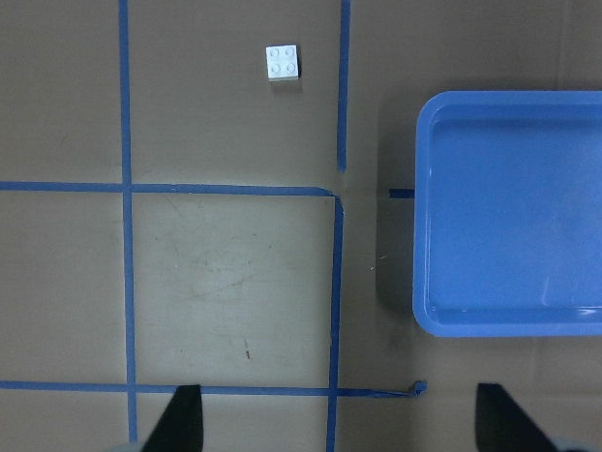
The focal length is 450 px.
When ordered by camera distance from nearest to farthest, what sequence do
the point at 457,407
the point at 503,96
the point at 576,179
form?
the point at 503,96
the point at 576,179
the point at 457,407

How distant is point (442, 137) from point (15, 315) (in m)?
0.534

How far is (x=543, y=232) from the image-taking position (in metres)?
0.512

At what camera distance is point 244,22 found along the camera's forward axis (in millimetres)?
490

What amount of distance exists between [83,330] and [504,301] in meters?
0.495

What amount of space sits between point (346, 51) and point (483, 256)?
278 mm

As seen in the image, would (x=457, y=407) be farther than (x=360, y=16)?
Yes

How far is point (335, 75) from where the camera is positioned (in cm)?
49.6

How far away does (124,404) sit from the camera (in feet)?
1.770

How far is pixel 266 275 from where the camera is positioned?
52.2 cm

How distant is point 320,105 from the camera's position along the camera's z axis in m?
0.499

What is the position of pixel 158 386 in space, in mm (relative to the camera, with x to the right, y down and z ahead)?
(-170, 192, 537)

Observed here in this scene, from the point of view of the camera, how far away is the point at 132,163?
1.664ft

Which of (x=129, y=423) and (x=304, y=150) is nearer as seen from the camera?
(x=304, y=150)

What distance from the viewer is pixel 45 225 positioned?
20.29 inches

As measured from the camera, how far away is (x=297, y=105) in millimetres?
500

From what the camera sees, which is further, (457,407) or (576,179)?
(457,407)

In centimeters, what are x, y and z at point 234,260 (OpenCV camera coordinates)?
(-7.7, 4.0, 52.0)

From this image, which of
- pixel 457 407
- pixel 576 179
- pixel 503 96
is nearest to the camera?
pixel 503 96

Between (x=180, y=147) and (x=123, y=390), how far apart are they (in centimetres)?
29.7

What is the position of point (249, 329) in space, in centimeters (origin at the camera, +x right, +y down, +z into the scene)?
(-6.1, 12.2, 52.9)

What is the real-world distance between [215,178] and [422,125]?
0.234 meters

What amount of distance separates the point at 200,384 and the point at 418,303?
0.274m
